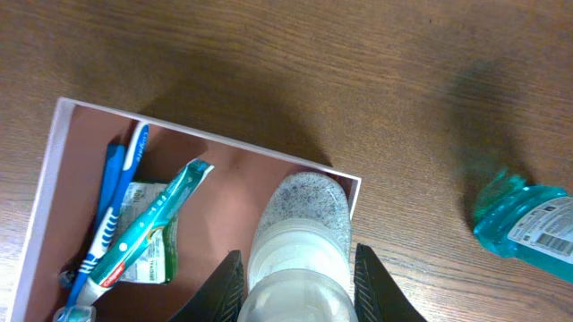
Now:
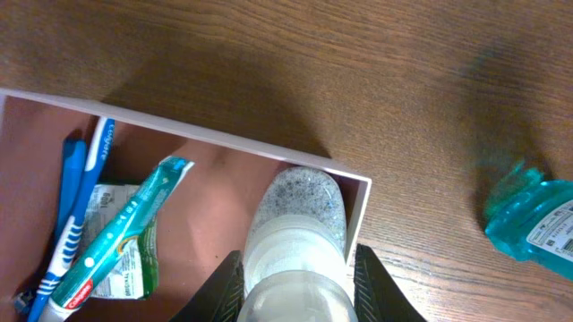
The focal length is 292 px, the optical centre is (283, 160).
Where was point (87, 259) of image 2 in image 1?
[121, 244]
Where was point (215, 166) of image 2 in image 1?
[231, 170]
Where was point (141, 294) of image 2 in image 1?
[163, 280]
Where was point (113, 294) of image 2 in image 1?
[139, 279]
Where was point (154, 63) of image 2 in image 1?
[182, 82]
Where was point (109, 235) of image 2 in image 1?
[141, 224]
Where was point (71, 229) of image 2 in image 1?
[109, 218]
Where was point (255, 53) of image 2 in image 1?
[267, 74]
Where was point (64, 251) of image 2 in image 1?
[102, 236]
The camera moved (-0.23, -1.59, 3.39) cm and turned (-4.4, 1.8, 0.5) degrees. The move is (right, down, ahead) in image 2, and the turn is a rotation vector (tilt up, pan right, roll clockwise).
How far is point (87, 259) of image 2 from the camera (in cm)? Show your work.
In image 1: (121, 244)
Lens distortion: small
Corrected for the turn = (121, 244) rotated by (4.4, -1.8, -0.5) degrees = (113, 223)
Parallax in y = 223 − 259 = -36 px
Pixels from centre = 223 − 160 = 63 px
Depth = (focal length × move down − pixels from centre × move ahead) / parallax = (292 × (-1.59) − 63 × 3.39) / (-36) = (-464.28 − 213.57) / (-36) = -677.85 / (-36) = 18.8 cm
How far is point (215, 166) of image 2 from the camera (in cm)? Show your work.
In image 1: (231, 170)
Lens distortion: small
Corrected for the turn = (231, 170) rotated by (4.4, -1.8, -0.5) degrees = (221, 148)
Parallax in y = 148 − 166 = -18 px
Pixels from centre = 148 − 160 = -12 px
Depth = (focal length × move down − pixels from centre × move ahead) / parallax = (292 × (-1.59) − (-12) × 3.39) / (-18) = (-464.28 − (-40.68)) / (-18) = -423.6 / (-18) = 23.5 cm
